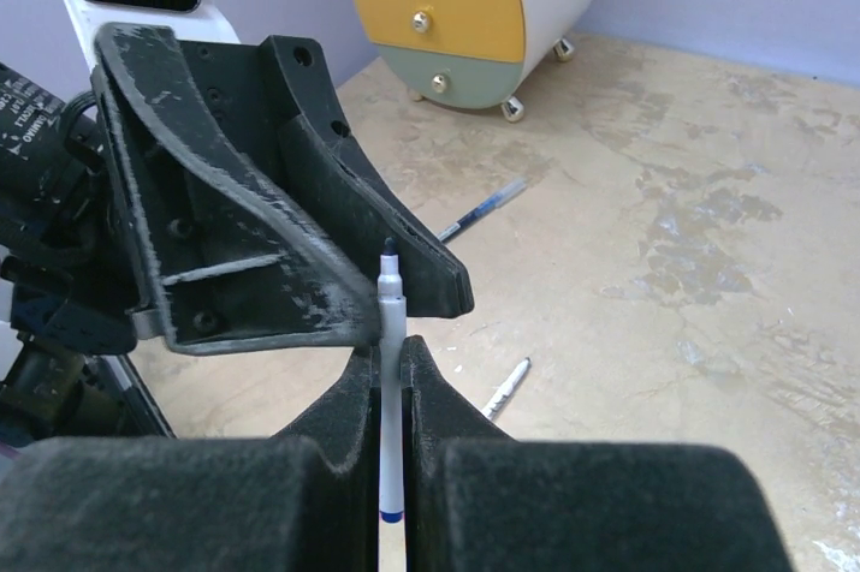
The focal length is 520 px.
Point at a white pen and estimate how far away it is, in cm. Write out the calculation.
Location: (390, 280)
Edges: (390, 238), (393, 522)
Size in the image = sqrt((393 - 390)^2 + (522 - 238)^2) = 284 px
True size ≈ 7.3 cm
Depth = focal length * true size / size in the image = 520 * 7.3 / 284 = 13.4 cm
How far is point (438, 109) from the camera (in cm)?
68.6
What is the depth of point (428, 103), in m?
0.70
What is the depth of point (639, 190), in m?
0.51
